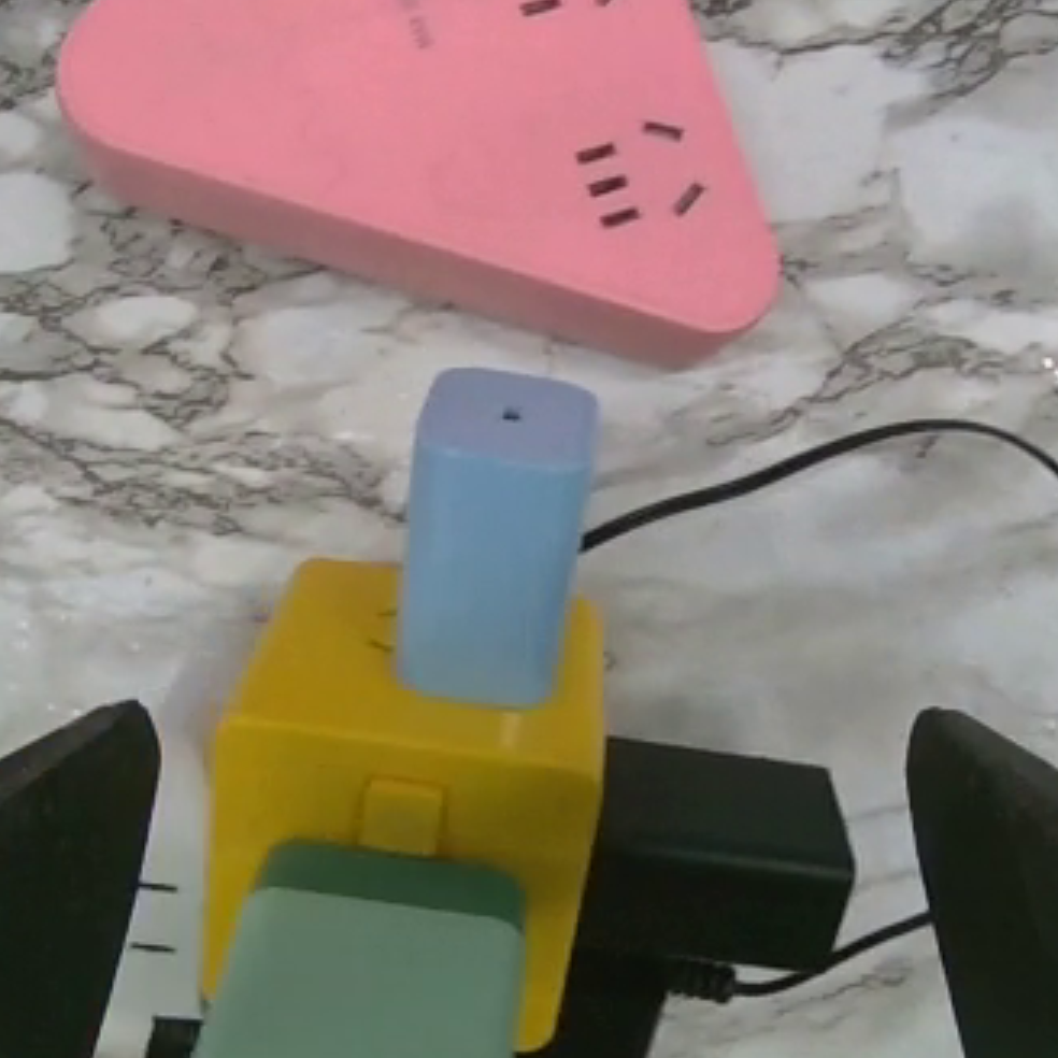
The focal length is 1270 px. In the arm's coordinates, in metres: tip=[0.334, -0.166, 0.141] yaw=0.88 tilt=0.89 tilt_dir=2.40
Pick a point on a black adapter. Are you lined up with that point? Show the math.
Black adapter: at (708, 869)
Where the gripper would land if lowered straight down: (522, 701)
Offset right in the picture ~ 0.033 m
Offset up in the picture ~ -0.030 m
Picture right, in the arm's axes = (cos(yaw), sin(yaw)) = (cos(0.88), sin(0.88)) = (0.637, 0.771)
Picture up, in the arm's axes = (-sin(yaw), cos(yaw)) = (-0.771, 0.637)
Move = offset right * picture right + offset up * picture up = 0.033 * (0.637, 0.771) + (-0.030) * (-0.771, 0.637) = (0.044, 0.006) m
Target = tip + move = (0.334, -0.166) + (0.044, 0.006) = (0.378, -0.160) m
Length of the move = sqrt(0.044**2 + 0.006**2) = 0.044 m
Lined up (within 0.02 m)? 0.044 >= 0.02, so no
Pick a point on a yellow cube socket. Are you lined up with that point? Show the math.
Yellow cube socket: at (408, 756)
Where the gripper would land if lowered straight down: (522, 701)
Offset right in the picture ~ -0.017 m
Offset up in the picture ~ -0.008 m
Picture right, in the arm's axes = (cos(yaw), sin(yaw)) = (cos(0.88), sin(0.88)) = (0.637, 0.771)
Picture up, in the arm's axes = (-sin(yaw), cos(yaw)) = (-0.771, 0.637)
Move = offset right * picture right + offset up * picture up = -0.017 * (0.637, 0.771) + (-0.008) * (-0.771, 0.637) = (-0.005, -0.018) m
Target = tip + move = (0.334, -0.166) + (-0.005, -0.018) = (0.329, -0.184) m
Length of the move = sqrt((-0.005)**2 + (-0.018)**2) = 0.019 m
Lined up (within 0.02 m)? 0.019 < 0.02, so yes
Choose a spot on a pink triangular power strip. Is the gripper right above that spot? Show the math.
Pink triangular power strip: at (417, 46)
Where the gripper would land if lowered straight down: (522, 701)
Offset right in the picture ~ -0.018 m
Offset up in the picture ~ 0.116 m
Picture right, in the arm's axes = (cos(yaw), sin(yaw)) = (cos(0.88), sin(0.88)) = (0.637, 0.771)
Picture up, in the arm's axes = (-sin(yaw), cos(yaw)) = (-0.771, 0.637)
Move = offset right * picture right + offset up * picture up = -0.018 * (0.637, 0.771) + 0.116 * (-0.771, 0.637) = (-0.101, 0.060) m
Target = tip + move = (0.334, -0.166) + (-0.101, 0.060) = (0.233, -0.106) m
Length of the move = sqrt((-0.101)**2 + 0.060**2) = 0.117 m
Lined up (within 0.02 m)? 0.117 >= 0.02, so no
